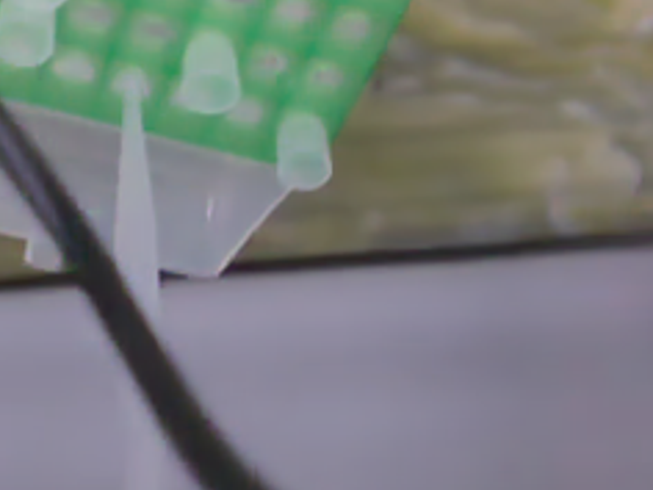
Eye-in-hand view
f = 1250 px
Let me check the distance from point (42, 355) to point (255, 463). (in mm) 134 millimeters
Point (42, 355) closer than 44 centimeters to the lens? Nope
